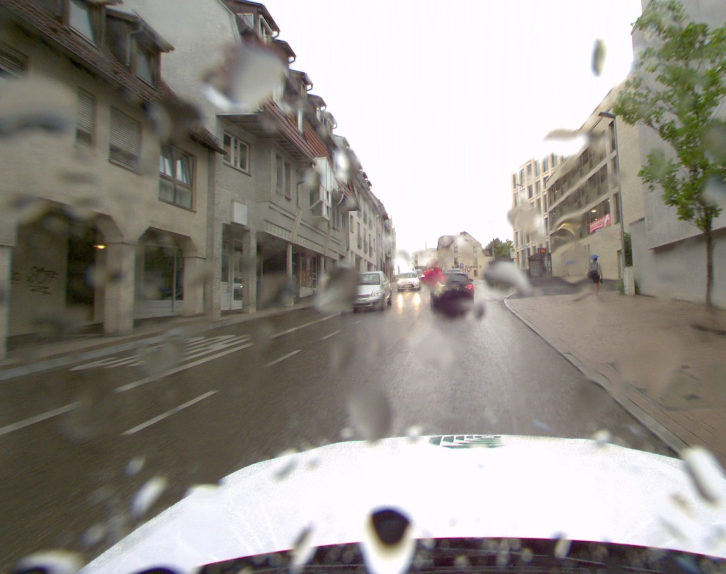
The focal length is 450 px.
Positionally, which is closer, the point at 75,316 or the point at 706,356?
the point at 706,356

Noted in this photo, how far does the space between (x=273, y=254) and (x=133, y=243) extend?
13605 mm

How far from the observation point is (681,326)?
8.37m

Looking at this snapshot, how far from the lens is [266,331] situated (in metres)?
13.3

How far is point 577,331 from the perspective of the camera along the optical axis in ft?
30.6

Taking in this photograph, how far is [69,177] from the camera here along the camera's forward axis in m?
12.0

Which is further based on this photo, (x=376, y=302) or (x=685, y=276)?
(x=376, y=302)

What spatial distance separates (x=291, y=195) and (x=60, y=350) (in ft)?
41.6

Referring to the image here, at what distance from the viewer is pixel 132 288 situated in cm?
1405

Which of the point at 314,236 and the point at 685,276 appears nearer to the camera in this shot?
the point at 685,276

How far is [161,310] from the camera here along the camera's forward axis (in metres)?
18.9

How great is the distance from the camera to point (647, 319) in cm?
990

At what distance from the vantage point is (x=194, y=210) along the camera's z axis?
1689 centimetres

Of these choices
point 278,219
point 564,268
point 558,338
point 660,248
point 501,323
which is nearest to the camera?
point 558,338

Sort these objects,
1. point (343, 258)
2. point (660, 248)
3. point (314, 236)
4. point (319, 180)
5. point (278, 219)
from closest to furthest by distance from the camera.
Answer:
1. point (660, 248)
2. point (278, 219)
3. point (319, 180)
4. point (314, 236)
5. point (343, 258)

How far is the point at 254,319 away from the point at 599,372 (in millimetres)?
13892

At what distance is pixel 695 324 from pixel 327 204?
20.3 meters

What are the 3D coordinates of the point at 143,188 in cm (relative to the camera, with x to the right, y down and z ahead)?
(-607, -283, 1445)

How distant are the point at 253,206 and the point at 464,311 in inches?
391

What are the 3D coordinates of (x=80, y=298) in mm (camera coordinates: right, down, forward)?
(-8536, 306, 16378)

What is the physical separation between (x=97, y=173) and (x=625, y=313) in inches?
570

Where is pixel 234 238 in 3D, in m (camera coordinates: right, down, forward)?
(-5.53, -2.23, 22.07)

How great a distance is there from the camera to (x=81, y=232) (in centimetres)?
1640
